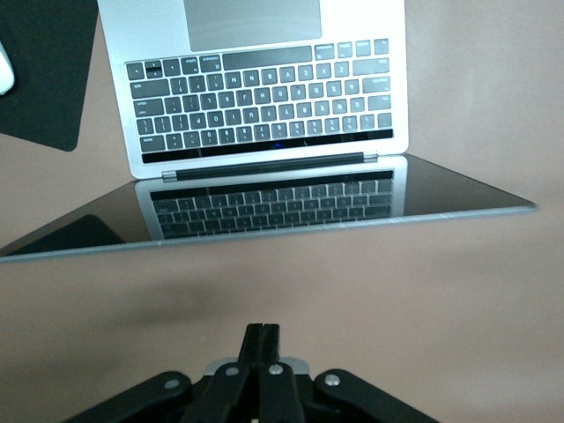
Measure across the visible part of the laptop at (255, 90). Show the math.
Physical span ≈ 30.3 cm
Edges: (115, 90), (406, 90)
Span in the image = 406 - 115 = 291 px
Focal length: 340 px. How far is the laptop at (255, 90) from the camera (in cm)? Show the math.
Distance from the camera = focal length · physical span / span in the image = 340 · 30.3 / 291 = 35.4 cm
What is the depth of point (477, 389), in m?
0.437
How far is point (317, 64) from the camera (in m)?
0.350
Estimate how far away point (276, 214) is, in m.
0.206
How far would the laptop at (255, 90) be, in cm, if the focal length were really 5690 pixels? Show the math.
Distance from the camera = focal length · physical span / span in the image = 5690 · 30.3 / 291 = 592.5 cm
